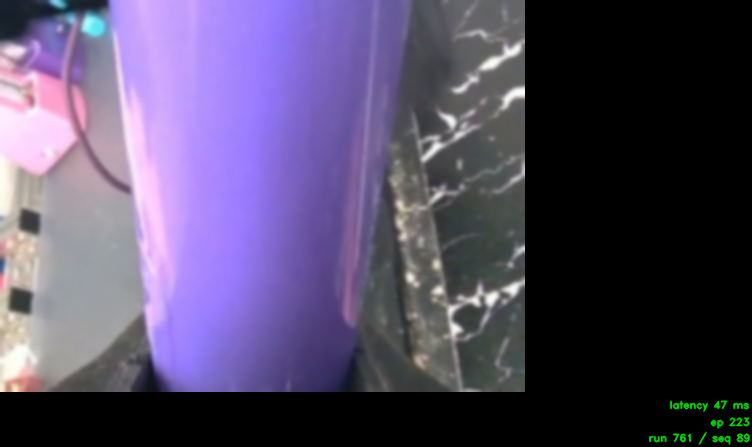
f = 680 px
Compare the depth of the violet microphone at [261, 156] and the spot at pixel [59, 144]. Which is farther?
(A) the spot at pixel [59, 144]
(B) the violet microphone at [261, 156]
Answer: A
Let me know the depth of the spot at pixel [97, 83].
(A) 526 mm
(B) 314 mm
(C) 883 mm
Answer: C
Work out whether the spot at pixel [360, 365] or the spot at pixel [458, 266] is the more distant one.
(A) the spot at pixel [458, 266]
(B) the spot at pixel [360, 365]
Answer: A
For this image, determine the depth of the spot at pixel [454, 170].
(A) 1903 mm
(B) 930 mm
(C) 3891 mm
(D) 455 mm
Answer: D
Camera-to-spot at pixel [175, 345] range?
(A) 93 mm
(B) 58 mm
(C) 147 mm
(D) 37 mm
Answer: A
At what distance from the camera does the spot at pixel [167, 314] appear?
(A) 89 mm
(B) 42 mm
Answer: A
